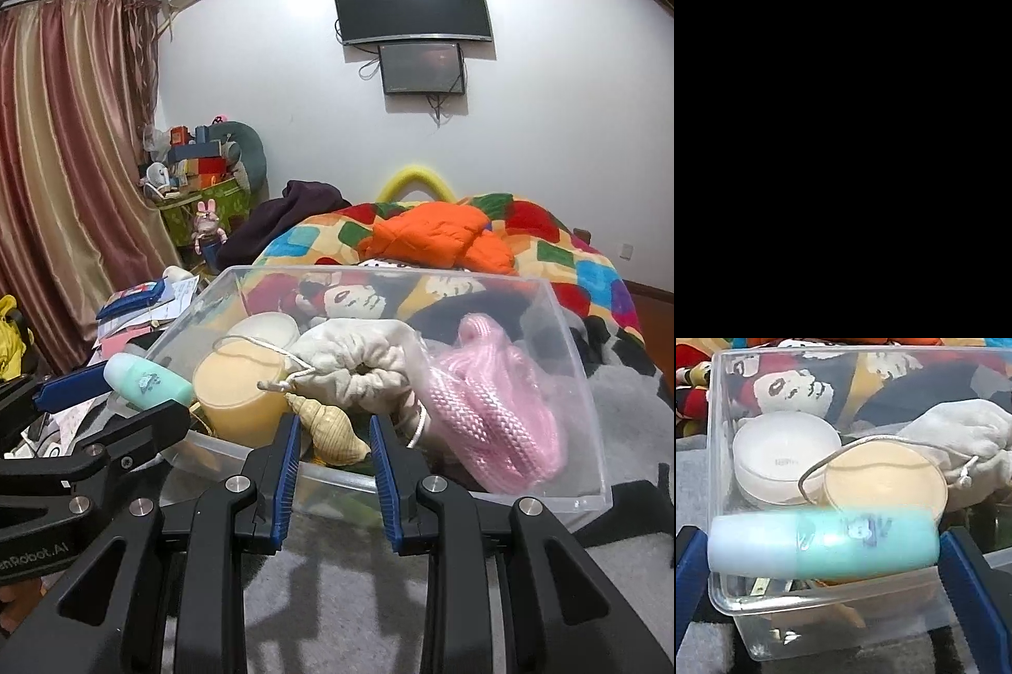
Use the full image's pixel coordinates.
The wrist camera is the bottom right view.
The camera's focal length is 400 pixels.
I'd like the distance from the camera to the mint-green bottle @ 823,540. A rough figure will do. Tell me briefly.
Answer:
Around 0.11 m.
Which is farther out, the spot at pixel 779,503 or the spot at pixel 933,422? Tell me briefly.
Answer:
My answer is the spot at pixel 779,503.
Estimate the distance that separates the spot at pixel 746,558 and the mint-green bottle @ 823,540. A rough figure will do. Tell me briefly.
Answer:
~0.02 m
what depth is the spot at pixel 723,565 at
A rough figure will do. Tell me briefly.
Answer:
Roughly 0.11 m from the viewpoint.
